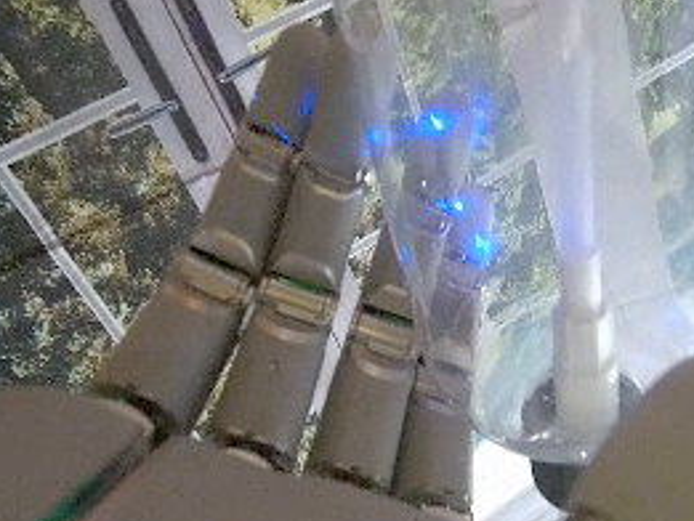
estimated depth of the surface at 81,136:
20.6 in
the surface at 59,97 z-depth:
20.2 in
straight-line distance the surface at 81,136 to the surface at 176,6:
4.8 in
viewer distance to the surface at 49,208:
20.9 in
the surface at 118,3 z distance from camera:
20.0 in
